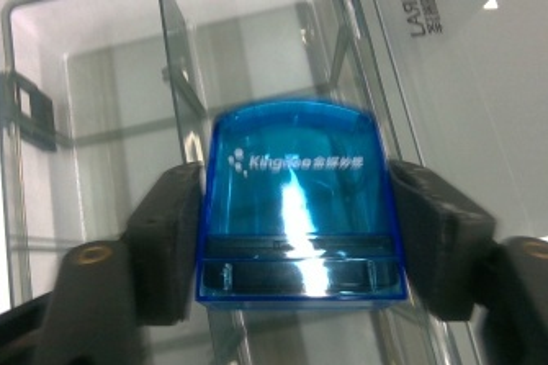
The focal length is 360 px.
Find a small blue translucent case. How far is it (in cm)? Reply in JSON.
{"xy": [300, 249], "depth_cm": 8.7}
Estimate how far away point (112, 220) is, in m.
0.160
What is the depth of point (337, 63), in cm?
15.4
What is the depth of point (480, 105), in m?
0.153
